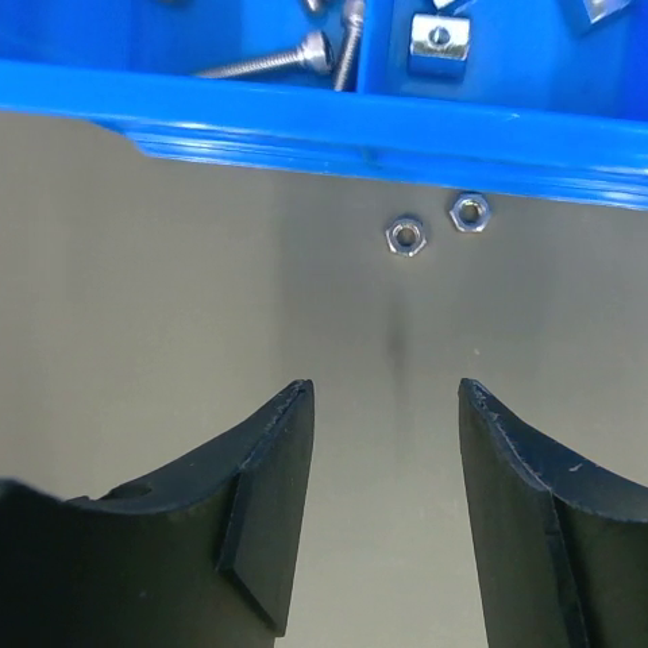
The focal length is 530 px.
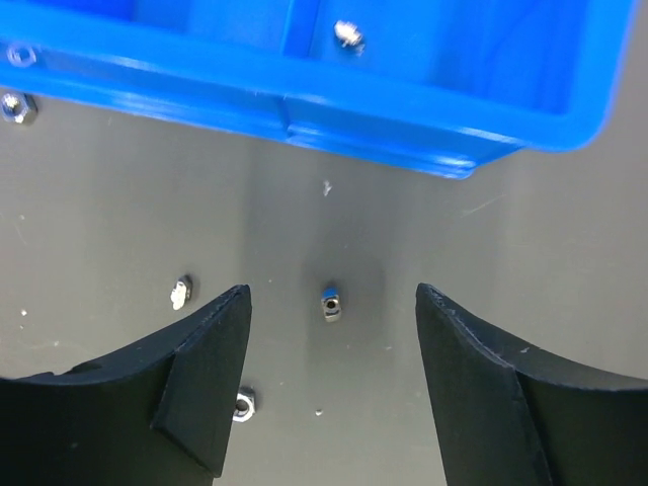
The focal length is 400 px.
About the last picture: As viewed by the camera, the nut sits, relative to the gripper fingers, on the left.
